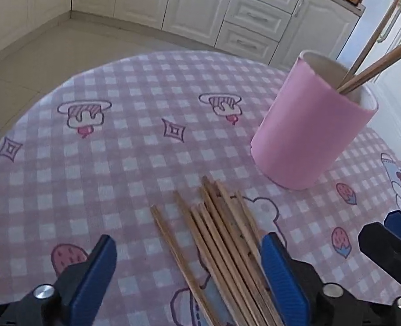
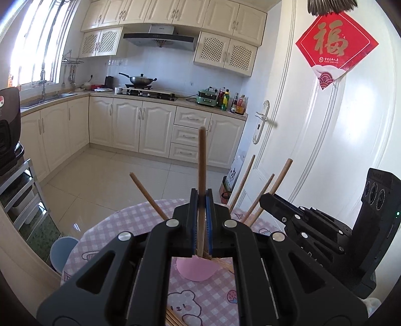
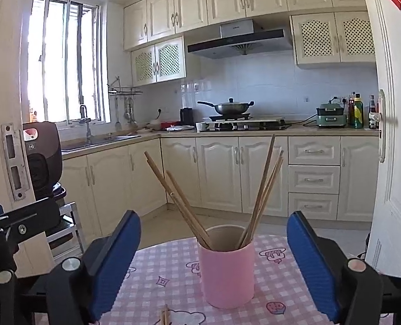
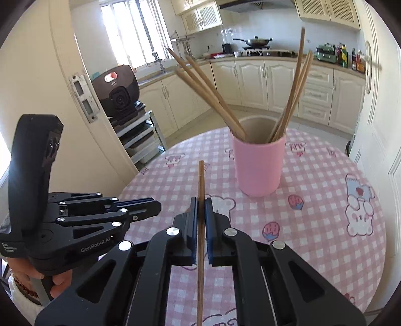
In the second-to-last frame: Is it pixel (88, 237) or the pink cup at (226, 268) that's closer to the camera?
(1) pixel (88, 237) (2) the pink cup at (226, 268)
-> (2)
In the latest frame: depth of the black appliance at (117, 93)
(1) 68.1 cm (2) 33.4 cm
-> (1)
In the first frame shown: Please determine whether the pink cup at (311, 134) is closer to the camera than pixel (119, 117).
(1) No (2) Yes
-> (2)
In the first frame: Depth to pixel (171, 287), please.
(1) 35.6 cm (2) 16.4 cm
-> (2)
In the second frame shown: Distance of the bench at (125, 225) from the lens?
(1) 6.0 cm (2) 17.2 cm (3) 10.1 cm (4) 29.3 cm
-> (4)
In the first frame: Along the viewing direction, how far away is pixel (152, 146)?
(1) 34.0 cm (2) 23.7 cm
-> (2)
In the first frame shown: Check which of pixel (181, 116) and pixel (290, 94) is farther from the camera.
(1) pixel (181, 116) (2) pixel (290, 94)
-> (1)
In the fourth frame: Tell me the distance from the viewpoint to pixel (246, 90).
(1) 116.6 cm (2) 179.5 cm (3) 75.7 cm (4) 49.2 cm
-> (2)
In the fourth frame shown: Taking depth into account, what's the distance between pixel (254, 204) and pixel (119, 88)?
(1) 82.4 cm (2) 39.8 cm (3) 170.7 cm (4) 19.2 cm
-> (1)
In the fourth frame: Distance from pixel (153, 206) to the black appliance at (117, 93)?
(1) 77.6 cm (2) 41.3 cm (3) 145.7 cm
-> (1)
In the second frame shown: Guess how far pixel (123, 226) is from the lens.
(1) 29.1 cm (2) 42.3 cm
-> (1)
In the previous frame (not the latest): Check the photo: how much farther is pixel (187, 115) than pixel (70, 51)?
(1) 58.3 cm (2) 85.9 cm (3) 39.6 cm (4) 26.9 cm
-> (1)
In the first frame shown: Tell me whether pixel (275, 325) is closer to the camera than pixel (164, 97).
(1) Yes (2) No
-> (1)
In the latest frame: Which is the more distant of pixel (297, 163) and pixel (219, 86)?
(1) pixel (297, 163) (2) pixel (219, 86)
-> (2)
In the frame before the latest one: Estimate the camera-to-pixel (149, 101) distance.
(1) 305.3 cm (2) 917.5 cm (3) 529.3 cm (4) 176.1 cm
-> (1)
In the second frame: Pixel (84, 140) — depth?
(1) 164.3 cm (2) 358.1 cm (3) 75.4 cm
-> (1)
